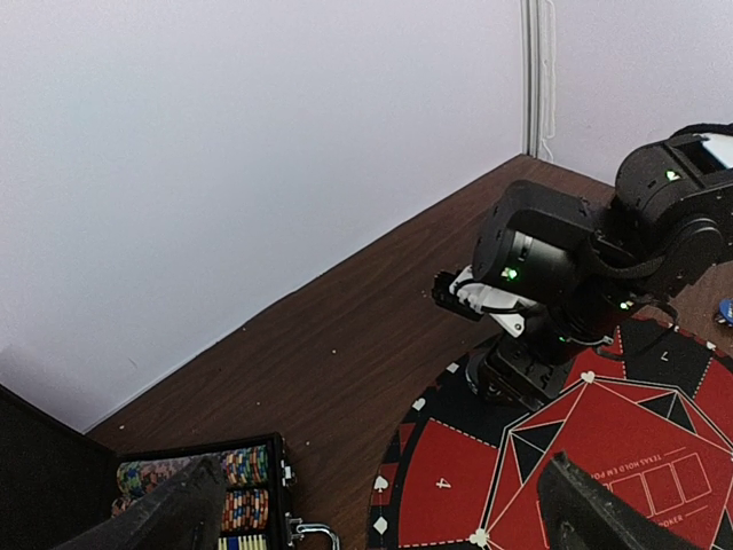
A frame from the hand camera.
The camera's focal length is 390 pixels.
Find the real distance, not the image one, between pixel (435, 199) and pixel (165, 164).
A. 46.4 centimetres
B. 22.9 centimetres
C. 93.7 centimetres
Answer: A.
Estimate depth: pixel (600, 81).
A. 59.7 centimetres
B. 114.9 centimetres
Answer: A.
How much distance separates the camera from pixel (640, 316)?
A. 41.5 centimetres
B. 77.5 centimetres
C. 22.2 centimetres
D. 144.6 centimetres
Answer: A.
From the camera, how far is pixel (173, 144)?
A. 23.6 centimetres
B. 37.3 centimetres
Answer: B.
